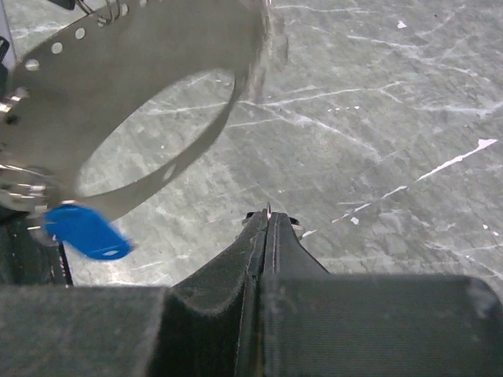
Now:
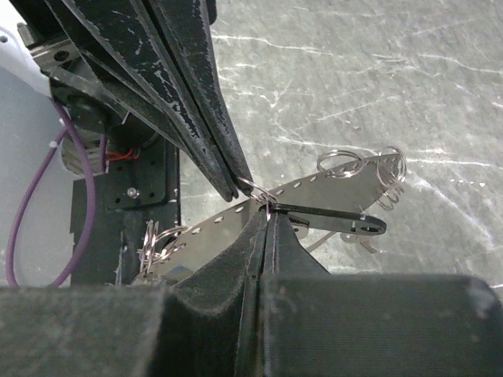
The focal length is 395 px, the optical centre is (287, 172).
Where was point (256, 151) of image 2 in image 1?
[129, 130]
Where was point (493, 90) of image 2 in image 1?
[345, 25]
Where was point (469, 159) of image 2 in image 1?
[340, 88]
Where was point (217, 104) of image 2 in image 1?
moved
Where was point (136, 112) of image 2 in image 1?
moved
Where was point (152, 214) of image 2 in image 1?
[20, 224]
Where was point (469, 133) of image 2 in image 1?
[334, 66]
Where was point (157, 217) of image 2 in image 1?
[27, 225]
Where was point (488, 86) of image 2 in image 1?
[341, 23]
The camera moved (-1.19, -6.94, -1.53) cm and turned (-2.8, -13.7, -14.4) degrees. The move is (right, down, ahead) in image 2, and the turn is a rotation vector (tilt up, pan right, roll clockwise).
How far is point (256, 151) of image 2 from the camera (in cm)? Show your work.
In image 1: (129, 130)
Lens distortion: small
With the camera's turn undone = (129, 130) rotated by (2.8, 13.7, 14.4) degrees = (246, 89)
Shift in y = 89 − 151 = -62 px
Pixels from centre = 89 − 172 = -83 px
Depth = (focal length × move down − pixels from centre × move ahead) / shift = (395 × (-6.94) − (-83) × (-1.53)) / (-62) = (-2741.3 − 126.99) / (-62) = -2868.29 / (-62) = 46.3 cm
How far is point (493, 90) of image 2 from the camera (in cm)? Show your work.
In image 1: (345, 25)
Lens distortion: small
With the camera's turn undone = (345, 25) rotated by (2.8, 13.7, 14.4) degrees = (491, 24)
Shift in y = 24 − 90 = -66 px
Pixels from centre = 24 − 172 = -148 px
Depth = (focal length × move down − pixels from centre × move ahead) / shift = (395 × (-6.94) − (-148) × (-1.53)) / (-66) = (-2741.3 − 226.44) / (-66) = -2967.74 / (-66) = 45.0 cm
